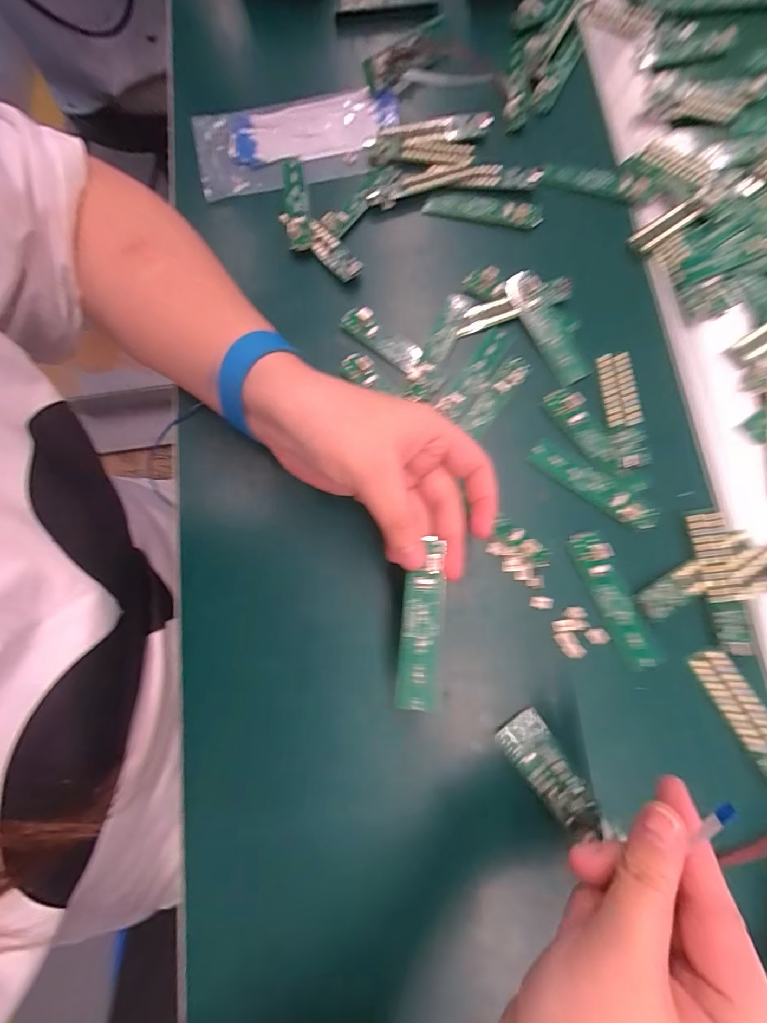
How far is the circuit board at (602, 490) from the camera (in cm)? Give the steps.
Edges: (532, 447), (656, 524)
Actual size ~ 9.3 cm
Size in pixels = sqrt((656 - 532)**2 + (524 - 447)**2) = 146 px
Focal length ~ 420 px
Distance = focal length * actual size / size in pixels = 420 * 9.3 / 146 = 26.8 cm
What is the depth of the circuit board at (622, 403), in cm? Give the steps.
Edges: (611, 353), (635, 469)
Actual size ~ 7.7 cm
Size in pixels = sqrt((635 - 611)**2 + (469 - 353)**2) = 118 px
Distance = focal length * actual size / size in pixels = 420 * 7.7 / 118 = 27.4 cm
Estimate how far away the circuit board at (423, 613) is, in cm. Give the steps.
Edges: (429, 536), (413, 711)
Actual size ~ 8.9 cm
Size in pixels = sqrt((429 - 413)**2 + (711 - 536)**2) = 176 px
Distance = focal length * actual size / size in pixels = 420 * 8.9 / 176 = 21.2 cm
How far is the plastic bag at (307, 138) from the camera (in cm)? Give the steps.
Edges: (196, 154), (399, 122)
Actual size ~ 16.3 cm
Size in pixels = sqrt((399 - 196)**2 + (154 - 122)**2) = 206 px
Distance = focal length * actual size / size in pixels = 420 * 16.3 / 206 = 33.2 cm
